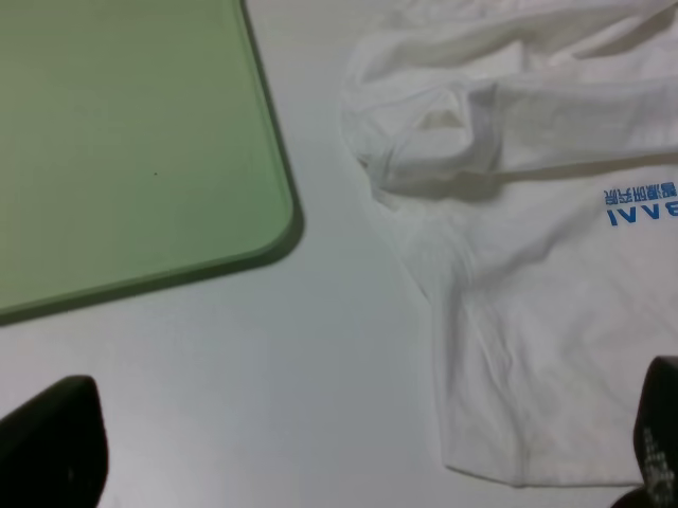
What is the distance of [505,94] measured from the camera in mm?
364

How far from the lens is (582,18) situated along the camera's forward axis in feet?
1.313

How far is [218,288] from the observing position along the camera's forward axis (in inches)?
14.37

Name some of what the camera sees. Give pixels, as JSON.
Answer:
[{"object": "tray", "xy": [128, 137]}]

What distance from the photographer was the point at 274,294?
14.11 inches

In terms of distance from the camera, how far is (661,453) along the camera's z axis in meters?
0.091

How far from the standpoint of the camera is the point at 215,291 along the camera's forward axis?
36.5 cm

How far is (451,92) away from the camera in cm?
36.4

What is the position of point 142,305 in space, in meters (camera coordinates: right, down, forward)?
(-0.113, 0.026, 0.362)

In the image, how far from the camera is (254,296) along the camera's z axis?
1.177ft
